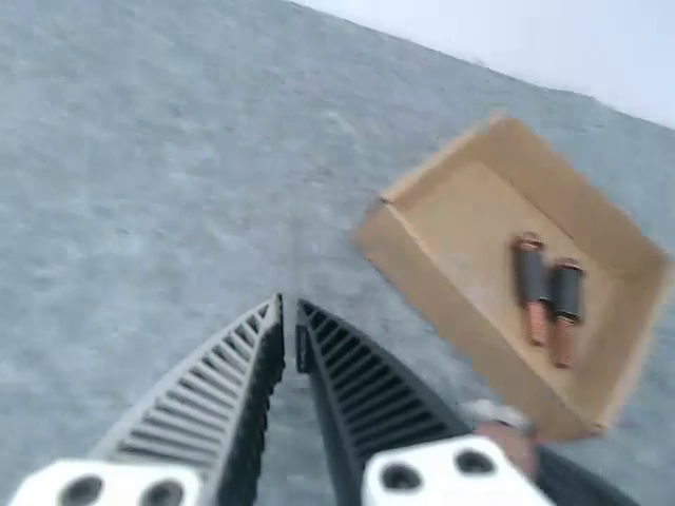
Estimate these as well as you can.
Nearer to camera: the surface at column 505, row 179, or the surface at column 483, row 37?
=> The surface at column 505, row 179.
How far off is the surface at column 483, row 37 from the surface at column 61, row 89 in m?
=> 0.312 m.
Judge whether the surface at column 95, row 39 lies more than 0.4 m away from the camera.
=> No.
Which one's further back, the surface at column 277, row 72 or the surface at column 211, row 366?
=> The surface at column 277, row 72.
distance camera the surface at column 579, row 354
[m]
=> 0.262 m.
